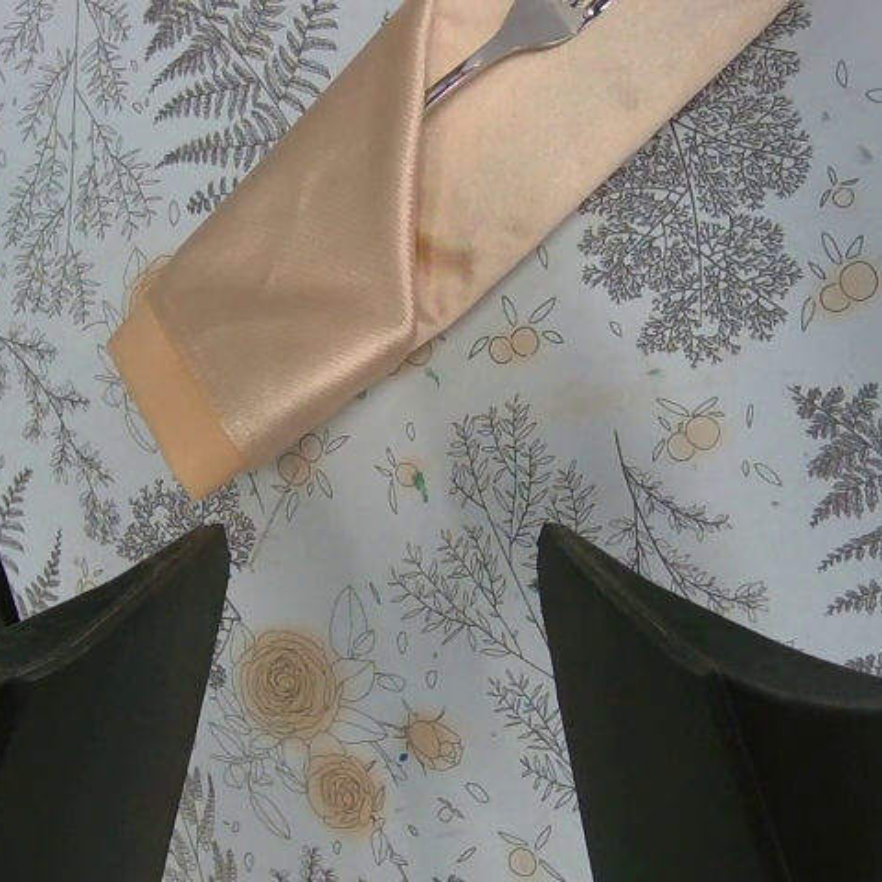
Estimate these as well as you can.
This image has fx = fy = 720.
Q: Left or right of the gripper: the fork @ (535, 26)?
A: Should be right.
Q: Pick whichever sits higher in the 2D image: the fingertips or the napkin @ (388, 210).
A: The napkin @ (388, 210) is higher in the 2D image.
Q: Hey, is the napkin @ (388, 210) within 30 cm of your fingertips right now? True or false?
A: true
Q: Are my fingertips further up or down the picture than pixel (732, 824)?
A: The fingertips are further up in the picture.
